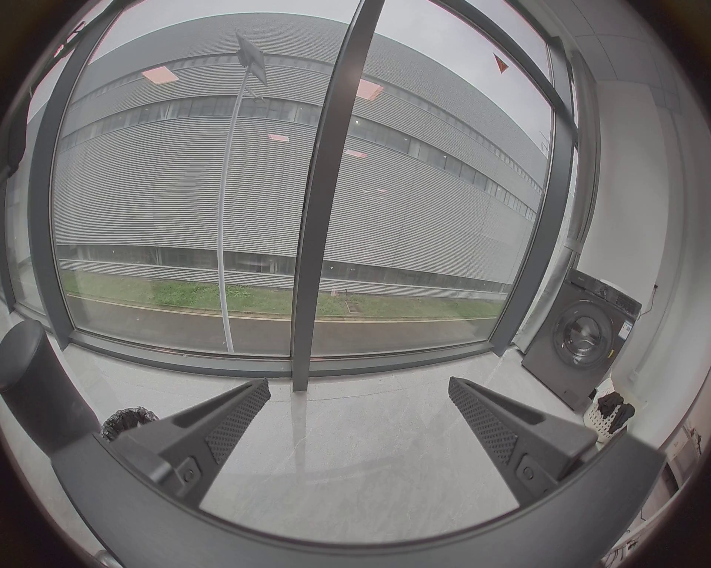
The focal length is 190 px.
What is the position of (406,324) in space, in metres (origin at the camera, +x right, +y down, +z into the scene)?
(0.265, 0.201, 0.956)

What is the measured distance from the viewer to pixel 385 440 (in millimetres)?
617

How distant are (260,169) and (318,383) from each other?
0.867 meters

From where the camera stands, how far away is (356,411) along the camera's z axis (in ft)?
2.356

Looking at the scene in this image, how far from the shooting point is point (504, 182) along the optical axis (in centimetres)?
73.1

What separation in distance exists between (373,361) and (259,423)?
23.18 inches

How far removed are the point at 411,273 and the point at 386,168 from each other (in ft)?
1.447

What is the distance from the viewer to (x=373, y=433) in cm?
63.8

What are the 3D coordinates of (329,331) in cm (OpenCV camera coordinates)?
(-11.3, 20.5, 85.1)

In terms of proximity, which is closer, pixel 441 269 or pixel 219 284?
pixel 219 284

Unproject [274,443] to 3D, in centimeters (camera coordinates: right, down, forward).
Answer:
(-27.7, 54.7, 52.3)

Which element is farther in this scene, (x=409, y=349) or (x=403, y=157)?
(x=409, y=349)

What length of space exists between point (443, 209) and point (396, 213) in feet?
0.711

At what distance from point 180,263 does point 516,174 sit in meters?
1.576

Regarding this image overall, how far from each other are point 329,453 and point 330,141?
3.136ft

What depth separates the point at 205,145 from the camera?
436 mm

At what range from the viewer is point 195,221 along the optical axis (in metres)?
0.532

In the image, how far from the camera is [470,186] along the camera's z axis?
0.705 m

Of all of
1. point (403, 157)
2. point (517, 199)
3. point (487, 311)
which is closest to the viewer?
point (403, 157)

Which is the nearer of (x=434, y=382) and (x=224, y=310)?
(x=224, y=310)

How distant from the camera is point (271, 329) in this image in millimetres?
777

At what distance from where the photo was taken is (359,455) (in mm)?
552

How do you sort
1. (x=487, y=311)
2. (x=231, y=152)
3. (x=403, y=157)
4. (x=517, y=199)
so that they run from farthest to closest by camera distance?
(x=487, y=311)
(x=517, y=199)
(x=403, y=157)
(x=231, y=152)
